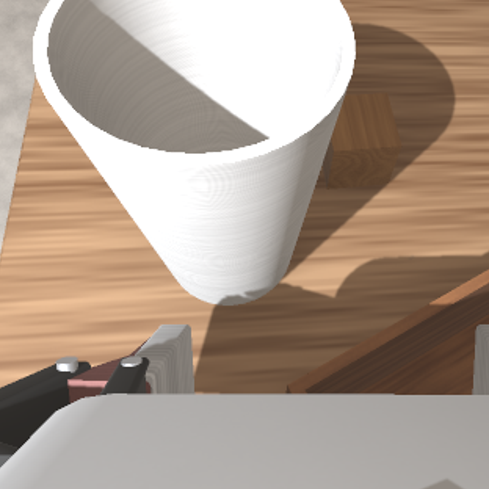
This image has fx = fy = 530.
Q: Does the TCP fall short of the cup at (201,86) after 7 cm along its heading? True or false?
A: False.
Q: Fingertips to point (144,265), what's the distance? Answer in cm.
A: About 10.5 cm from point (144,265).
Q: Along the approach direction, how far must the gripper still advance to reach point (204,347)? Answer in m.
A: Roughly 0.052 m ahead of the tips.
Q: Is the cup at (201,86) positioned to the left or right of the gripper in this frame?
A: Going by the photo, left.
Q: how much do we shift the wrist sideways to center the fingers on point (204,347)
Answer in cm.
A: Around 5.0 cm to the left.
